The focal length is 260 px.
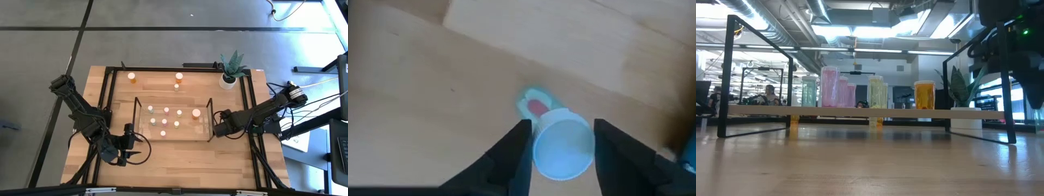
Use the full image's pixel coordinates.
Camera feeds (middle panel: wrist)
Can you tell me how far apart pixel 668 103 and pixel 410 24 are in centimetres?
17.3

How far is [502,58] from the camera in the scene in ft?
0.512

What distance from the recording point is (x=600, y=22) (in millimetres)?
157

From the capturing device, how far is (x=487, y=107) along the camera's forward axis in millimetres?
164

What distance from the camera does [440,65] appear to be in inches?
6.02

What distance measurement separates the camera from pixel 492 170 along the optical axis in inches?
2.54

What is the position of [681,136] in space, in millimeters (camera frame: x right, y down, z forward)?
(119, 29, 189)

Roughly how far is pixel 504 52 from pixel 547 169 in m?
0.078

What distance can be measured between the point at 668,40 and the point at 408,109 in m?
0.169

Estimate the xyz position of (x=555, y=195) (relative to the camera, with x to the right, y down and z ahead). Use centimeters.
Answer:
(2.4, 6.9, 18.9)

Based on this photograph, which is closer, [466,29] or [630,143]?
[630,143]

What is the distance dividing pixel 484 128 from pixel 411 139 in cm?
4.3

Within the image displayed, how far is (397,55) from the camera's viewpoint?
0.487 feet

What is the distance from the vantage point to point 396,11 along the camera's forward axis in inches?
5.58

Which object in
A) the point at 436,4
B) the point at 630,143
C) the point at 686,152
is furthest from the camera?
the point at 686,152

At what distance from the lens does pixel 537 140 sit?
100 millimetres
